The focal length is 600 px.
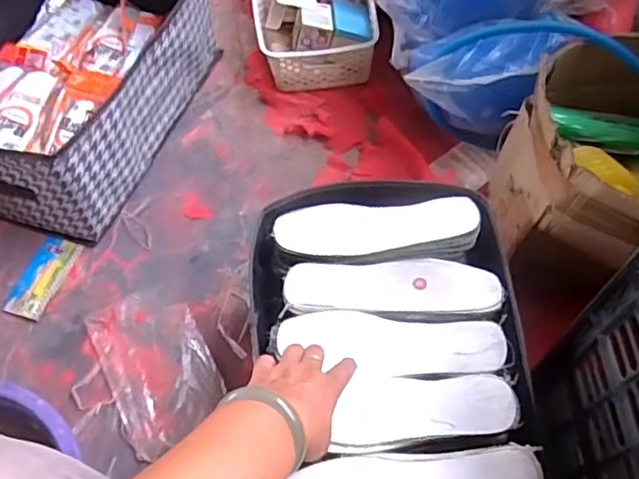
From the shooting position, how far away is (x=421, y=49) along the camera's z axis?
0.89m

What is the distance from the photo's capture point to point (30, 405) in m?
0.67

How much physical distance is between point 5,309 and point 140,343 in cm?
19.3

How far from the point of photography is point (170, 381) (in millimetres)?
790

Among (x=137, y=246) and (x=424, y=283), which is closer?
(x=424, y=283)

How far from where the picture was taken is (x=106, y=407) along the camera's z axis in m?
0.77

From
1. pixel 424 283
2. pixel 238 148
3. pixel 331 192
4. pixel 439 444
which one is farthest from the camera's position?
pixel 238 148

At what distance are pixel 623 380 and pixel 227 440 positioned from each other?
356mm

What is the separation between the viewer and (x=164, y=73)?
898 mm

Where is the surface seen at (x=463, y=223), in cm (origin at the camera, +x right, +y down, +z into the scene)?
(16.8, -1.8, 69.1)

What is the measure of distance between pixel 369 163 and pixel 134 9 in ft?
1.54

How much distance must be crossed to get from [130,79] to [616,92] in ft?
2.09

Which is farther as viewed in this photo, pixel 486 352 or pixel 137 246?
pixel 137 246

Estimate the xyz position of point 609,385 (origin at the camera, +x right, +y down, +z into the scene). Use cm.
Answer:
(27.7, 14.0, 54.7)

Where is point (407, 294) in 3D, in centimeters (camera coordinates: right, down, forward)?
(9.8, 6.0, 65.5)

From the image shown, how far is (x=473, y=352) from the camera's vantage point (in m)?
0.62

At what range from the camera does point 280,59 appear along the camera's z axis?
38.82 inches

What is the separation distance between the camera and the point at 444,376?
60.1 cm

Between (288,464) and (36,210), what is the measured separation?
588 millimetres

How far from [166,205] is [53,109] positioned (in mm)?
212

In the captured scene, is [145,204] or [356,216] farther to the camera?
[145,204]

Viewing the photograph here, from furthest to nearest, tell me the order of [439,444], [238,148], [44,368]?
1. [238,148]
2. [44,368]
3. [439,444]

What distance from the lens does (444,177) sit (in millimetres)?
909
